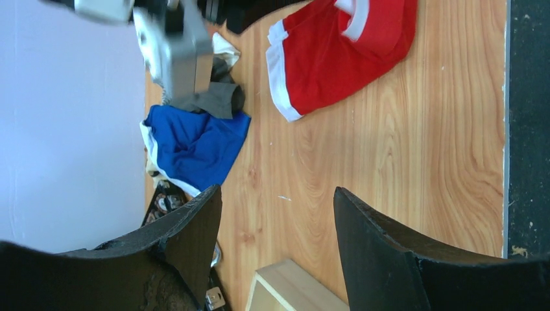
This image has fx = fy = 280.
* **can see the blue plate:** No
* **red underwear position in the image:** [337, 52]
